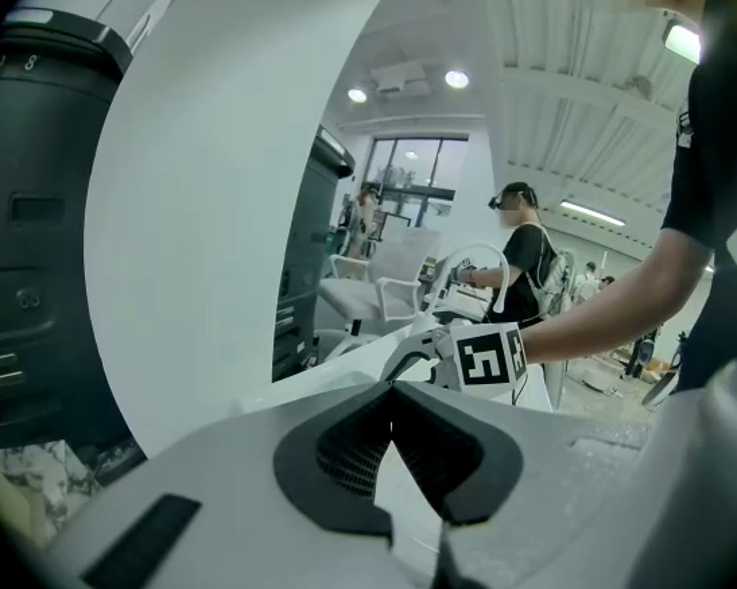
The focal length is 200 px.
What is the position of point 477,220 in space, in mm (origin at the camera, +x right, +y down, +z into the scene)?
(2728, -1854, 4447)

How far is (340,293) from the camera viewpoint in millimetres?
1047

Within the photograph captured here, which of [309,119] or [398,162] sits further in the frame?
[398,162]

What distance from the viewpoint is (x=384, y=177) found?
5.793 meters

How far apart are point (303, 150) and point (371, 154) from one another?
7.210m

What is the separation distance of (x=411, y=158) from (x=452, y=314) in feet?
19.000

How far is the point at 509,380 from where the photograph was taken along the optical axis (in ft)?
0.527

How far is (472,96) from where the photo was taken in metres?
2.849

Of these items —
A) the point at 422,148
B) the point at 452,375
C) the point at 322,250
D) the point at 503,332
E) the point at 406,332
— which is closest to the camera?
the point at 503,332

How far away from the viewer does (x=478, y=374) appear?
0.187m

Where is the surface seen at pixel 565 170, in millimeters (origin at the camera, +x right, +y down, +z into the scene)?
(2912, -1828, 1881)

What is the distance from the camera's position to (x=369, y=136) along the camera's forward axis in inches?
221.19

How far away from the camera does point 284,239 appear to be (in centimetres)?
24.2

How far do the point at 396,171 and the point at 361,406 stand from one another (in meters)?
6.719

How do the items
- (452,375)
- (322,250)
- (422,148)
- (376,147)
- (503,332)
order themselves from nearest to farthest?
(503,332), (452,375), (322,250), (422,148), (376,147)

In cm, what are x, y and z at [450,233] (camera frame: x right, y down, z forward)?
(214.5, -158.7, 489.4)

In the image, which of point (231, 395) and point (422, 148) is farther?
point (422, 148)

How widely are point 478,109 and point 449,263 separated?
5.387 meters

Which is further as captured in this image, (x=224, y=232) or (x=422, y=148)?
(x=422, y=148)

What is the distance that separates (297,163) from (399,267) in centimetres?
104.8

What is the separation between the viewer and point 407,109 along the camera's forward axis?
13.546 feet

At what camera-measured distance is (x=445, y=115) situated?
12.238ft

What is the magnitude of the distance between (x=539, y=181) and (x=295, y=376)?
167.32 inches
